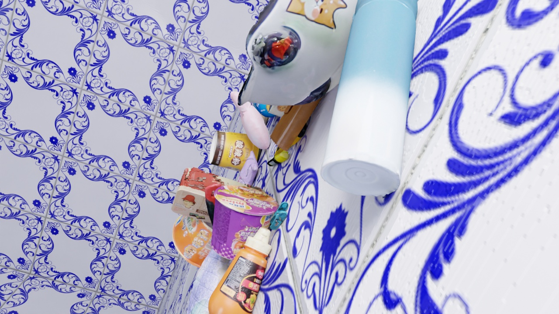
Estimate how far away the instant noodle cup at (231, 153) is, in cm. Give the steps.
Opposite edges: (210, 150), (258, 150)
True size ~ 13.3 cm
Size in the image = 258 - 210 = 48 px
Focal length ~ 400 px
Distance from the camera = focal length * true size / size in the image = 400 * 13.3 / 48 = 110.8 cm
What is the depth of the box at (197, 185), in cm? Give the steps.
Opposite edges: (191, 167), (245, 185)
True size ~ 11.2 cm
Size in the image = sqrt((245 - 191)**2 + (185 - 167)**2) = 57 px
Distance from the camera = focal length * true size / size in the image = 400 * 11.2 / 57 = 78.6 cm
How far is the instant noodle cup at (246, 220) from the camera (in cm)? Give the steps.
Opposite edges: (231, 185), (231, 259)
True size ~ 12.6 cm
Size in the image = 259 - 185 = 74 px
Distance from the camera = focal length * true size / size in the image = 400 * 12.6 / 74 = 68.1 cm
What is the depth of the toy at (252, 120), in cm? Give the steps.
Opposite edges: (237, 91), (261, 149)
True size ~ 15.2 cm
Size in the image = sqrt((261 - 237)**2 + (149 - 91)**2) = 63 px
Distance from the camera = focal length * true size / size in the image = 400 * 15.2 / 63 = 96.5 cm
